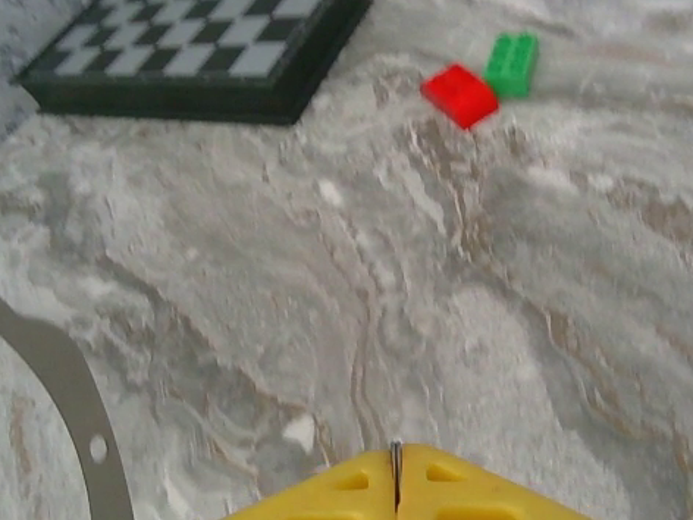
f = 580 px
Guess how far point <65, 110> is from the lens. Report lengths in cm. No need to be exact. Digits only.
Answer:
64
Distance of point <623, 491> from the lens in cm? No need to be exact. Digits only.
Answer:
25
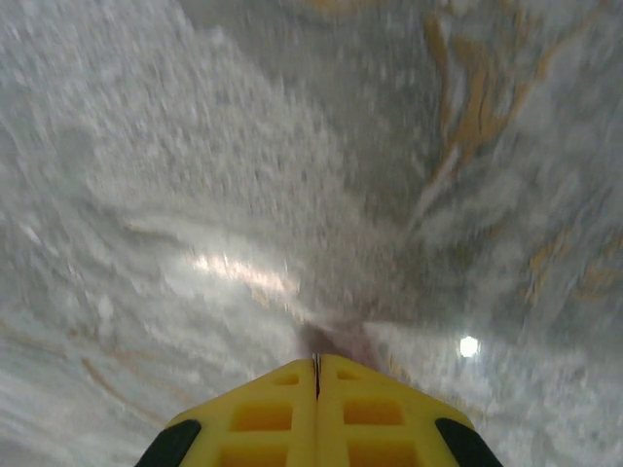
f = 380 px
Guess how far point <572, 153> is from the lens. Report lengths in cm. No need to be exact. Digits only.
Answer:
8
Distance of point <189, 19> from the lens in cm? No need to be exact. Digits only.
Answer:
8
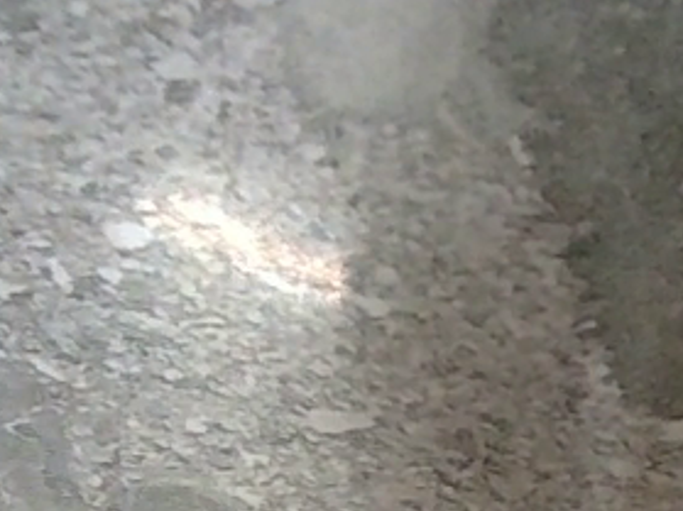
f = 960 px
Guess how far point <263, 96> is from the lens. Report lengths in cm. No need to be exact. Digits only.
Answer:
7
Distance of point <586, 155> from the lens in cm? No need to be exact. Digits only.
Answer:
7
